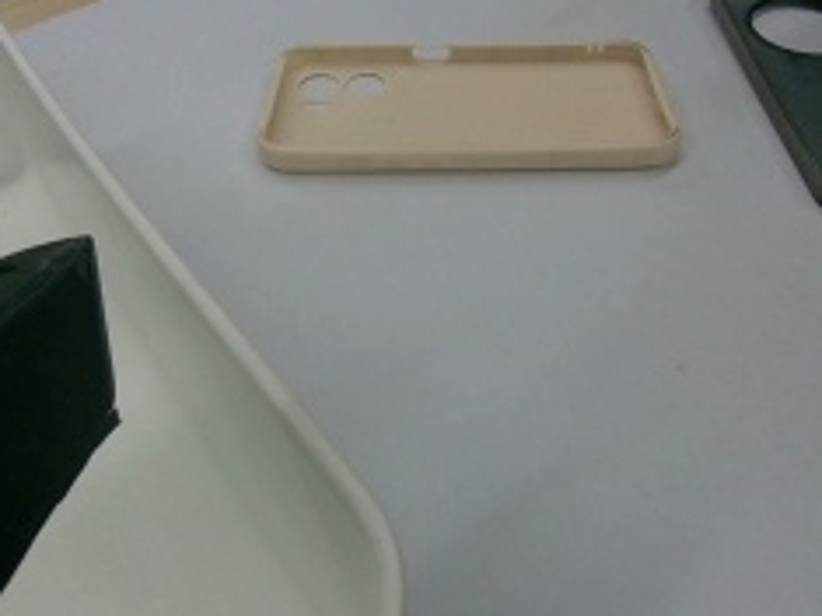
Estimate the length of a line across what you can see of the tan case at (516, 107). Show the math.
Real span ≈ 17.1 cm
Edges: (267, 111), (669, 106)
Span in the image = √((669 − 267)² + (111 − 106)²) = 402 px
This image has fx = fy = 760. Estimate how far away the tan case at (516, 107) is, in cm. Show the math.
Depth = focal length × real span ÷ span in the image = 760 × 17.1 ÷ 402 = 32.3 cm
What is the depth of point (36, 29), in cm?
39.6
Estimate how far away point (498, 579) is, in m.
0.18
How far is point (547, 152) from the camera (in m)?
0.30
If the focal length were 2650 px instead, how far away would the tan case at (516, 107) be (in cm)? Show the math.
Depth = focal length × real span ÷ span in the image = 2650 × 17.1 ÷ 402 = 112.7 cm
